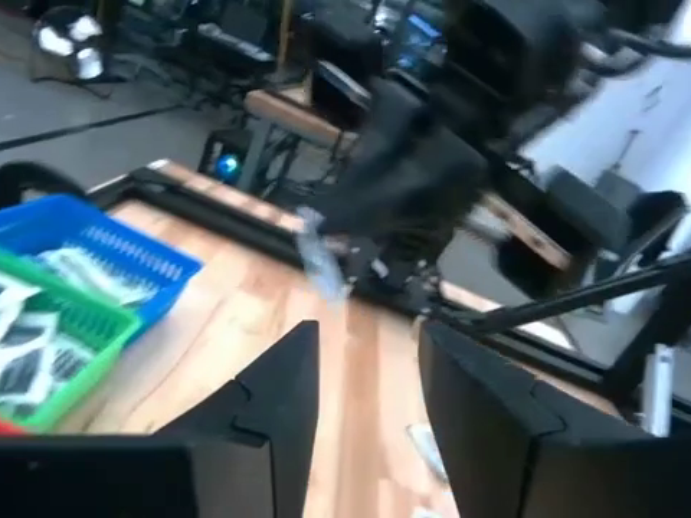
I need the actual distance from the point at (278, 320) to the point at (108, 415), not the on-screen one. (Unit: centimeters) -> roughly 21.4 cm
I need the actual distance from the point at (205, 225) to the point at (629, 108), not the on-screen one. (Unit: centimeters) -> roughly 430.9 cm
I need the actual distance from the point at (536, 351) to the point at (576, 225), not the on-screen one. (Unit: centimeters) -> roughly 52.6 cm
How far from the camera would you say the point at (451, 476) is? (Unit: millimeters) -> Estimated at 88 mm.
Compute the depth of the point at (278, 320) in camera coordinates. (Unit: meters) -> Its depth is about 0.501 m.
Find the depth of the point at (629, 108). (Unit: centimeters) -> It's about 389.5 cm away.
